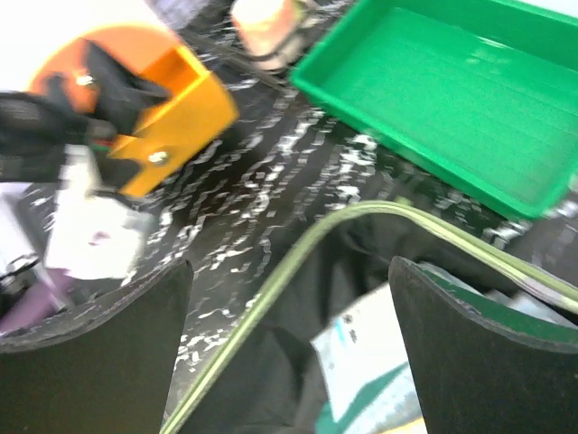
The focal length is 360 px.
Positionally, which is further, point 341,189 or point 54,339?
point 341,189

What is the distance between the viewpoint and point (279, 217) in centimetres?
51.1

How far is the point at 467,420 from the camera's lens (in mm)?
84

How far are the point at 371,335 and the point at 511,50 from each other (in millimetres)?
447

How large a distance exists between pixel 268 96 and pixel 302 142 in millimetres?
117

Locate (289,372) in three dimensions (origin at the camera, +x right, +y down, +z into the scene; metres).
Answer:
(-0.004, 0.169, 0.394)

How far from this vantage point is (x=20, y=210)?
0.688 m

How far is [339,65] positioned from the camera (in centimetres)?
56.3

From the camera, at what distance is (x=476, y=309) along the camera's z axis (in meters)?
0.088

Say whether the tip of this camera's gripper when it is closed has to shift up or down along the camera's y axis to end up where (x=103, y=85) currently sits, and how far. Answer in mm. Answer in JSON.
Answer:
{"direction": "up", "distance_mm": 113}

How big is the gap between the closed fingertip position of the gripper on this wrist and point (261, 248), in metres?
0.356

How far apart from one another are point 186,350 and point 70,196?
319 mm

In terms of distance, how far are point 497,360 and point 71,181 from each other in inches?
9.85

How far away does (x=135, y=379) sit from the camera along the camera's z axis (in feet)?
0.318

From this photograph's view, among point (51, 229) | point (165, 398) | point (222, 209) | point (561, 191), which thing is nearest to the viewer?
point (165, 398)

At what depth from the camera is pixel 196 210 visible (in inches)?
22.00

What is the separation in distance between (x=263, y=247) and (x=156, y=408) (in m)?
0.391

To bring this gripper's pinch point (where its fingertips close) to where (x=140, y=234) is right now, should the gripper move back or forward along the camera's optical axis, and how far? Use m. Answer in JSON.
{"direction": "forward", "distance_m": 0.063}

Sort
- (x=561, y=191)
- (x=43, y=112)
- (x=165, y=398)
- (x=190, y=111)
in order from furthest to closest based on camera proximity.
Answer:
(x=190, y=111)
(x=561, y=191)
(x=43, y=112)
(x=165, y=398)

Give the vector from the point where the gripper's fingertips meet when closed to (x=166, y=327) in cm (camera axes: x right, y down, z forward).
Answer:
(-4.1, 1.7, -2.9)

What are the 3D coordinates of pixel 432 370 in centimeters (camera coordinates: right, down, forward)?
(4.1, 4.4, 10.4)

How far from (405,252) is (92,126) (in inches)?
11.47

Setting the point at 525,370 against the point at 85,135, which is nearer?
the point at 525,370

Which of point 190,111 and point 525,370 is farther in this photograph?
point 190,111

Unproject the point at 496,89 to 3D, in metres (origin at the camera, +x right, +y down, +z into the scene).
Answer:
(0.278, -0.179, 0.478)

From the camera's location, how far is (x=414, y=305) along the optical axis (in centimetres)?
11.8

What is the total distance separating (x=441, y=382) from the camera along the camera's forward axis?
0.323ft
